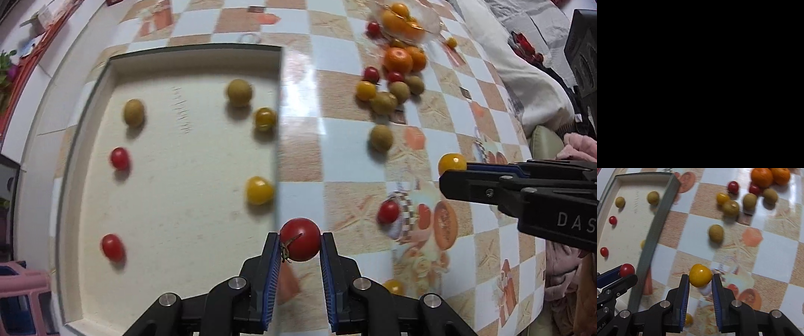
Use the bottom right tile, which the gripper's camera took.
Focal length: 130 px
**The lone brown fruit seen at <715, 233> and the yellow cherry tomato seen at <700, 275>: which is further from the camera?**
The lone brown fruit

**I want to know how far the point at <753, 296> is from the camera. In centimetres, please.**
18.1 centimetres

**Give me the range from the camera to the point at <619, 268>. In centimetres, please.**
16.7 centimetres

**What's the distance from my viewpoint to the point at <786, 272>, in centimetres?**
16.9 centimetres

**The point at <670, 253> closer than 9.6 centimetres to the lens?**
Nope

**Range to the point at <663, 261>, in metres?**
0.231 metres

